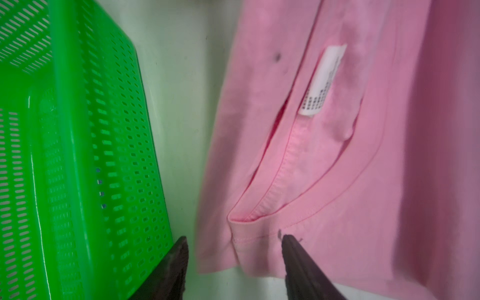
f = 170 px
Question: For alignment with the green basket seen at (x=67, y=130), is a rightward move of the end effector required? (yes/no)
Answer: no

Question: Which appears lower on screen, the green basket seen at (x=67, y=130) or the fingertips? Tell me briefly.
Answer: In the camera image, the fingertips appear lower than the green basket seen at (x=67, y=130).

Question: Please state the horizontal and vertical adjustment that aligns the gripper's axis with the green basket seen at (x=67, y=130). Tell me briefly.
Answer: Move 88 mm left and 56 mm up.

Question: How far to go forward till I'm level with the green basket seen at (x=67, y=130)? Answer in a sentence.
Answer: Moving straight along its axis, the tool tip reaches the level of the green basket seen at (x=67, y=130) after 20 mm.

